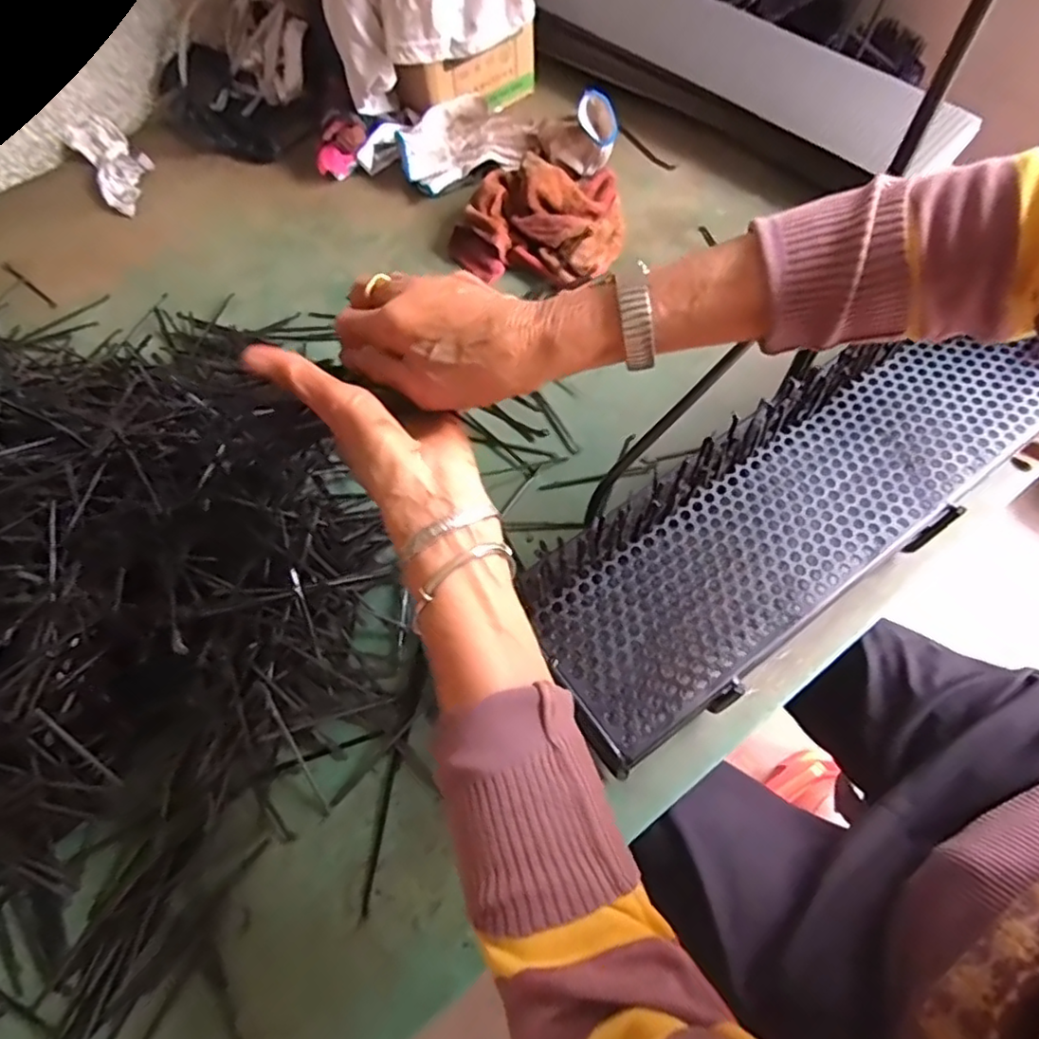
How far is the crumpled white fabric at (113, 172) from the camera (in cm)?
78.0
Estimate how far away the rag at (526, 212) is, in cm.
68.5
